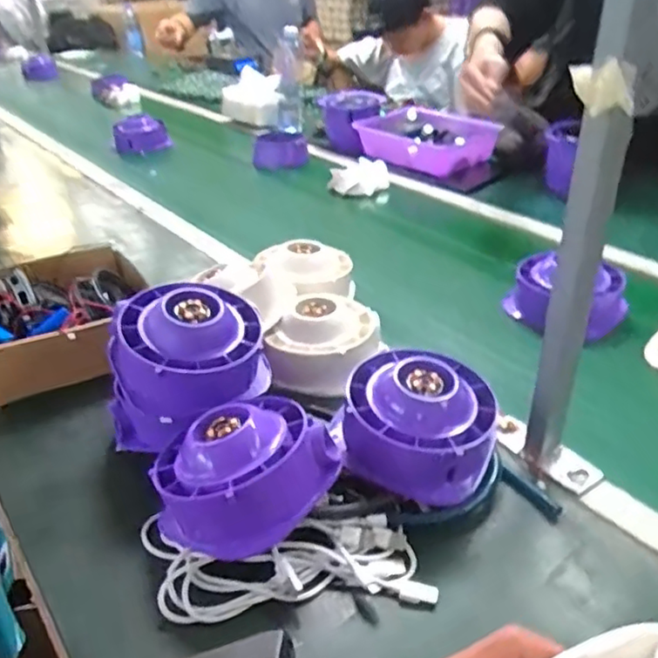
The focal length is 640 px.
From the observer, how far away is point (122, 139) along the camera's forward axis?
166.5cm

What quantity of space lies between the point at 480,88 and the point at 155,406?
0.74 meters

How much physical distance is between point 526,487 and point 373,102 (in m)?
1.13

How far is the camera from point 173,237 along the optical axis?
3.755ft

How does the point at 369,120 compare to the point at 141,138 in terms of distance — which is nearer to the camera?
the point at 369,120

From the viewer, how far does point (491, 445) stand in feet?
1.80

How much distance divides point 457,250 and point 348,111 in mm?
545

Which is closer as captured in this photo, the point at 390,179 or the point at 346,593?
the point at 346,593

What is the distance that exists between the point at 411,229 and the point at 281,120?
665 millimetres

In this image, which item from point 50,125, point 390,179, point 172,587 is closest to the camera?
point 172,587

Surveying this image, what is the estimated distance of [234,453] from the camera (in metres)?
0.48

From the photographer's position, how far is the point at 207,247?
1.12m

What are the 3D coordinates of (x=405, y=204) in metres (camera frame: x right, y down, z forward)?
(0.144, -0.234, 1.205)

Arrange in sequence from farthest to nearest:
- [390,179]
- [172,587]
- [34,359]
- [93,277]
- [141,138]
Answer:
[141,138], [390,179], [93,277], [34,359], [172,587]

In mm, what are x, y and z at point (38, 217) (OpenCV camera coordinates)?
(-568, -218, 1244)

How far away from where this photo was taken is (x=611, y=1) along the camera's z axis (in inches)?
15.23

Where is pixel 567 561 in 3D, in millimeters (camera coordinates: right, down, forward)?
(183, 178, 484)

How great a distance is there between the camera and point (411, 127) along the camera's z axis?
1403mm

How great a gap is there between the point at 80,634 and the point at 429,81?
6.192ft

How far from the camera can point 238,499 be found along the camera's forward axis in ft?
1.60

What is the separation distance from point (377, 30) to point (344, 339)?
1372 millimetres

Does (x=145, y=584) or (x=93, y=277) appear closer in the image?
(x=145, y=584)

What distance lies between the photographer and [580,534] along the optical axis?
51.0 centimetres
